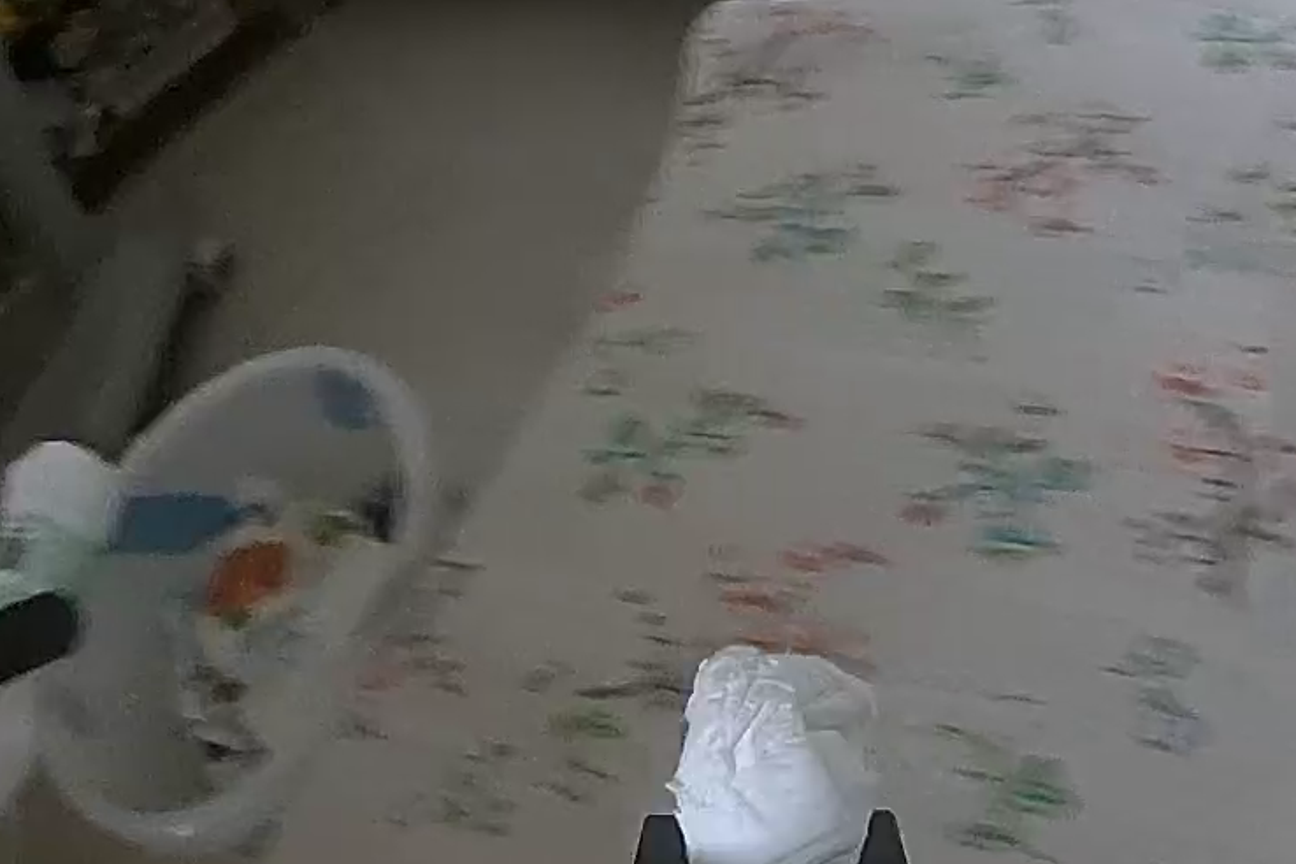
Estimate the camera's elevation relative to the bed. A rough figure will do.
The camera is at 195 mm.
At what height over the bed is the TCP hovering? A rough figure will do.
The tips are 72 mm up.
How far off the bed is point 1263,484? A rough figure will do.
Its height is 0 mm.
